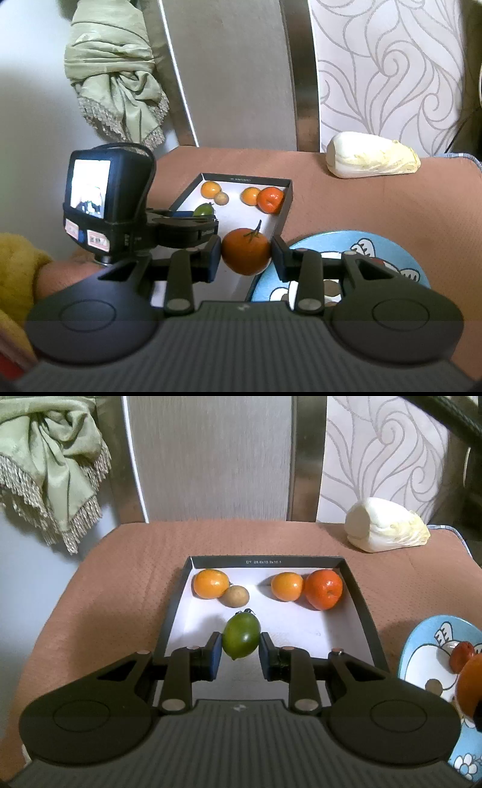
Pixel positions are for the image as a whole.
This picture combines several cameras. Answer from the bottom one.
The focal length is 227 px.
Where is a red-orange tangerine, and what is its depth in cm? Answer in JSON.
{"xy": [325, 589], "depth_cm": 20.5}
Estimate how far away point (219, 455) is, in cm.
33.4
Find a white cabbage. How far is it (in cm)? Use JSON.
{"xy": [387, 525], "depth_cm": 26.2}
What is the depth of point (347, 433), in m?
0.345
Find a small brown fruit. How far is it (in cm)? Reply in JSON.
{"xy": [235, 596], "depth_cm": 22.4}
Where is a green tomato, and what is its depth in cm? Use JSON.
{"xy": [241, 635], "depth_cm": 14.4}
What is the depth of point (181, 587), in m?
0.214
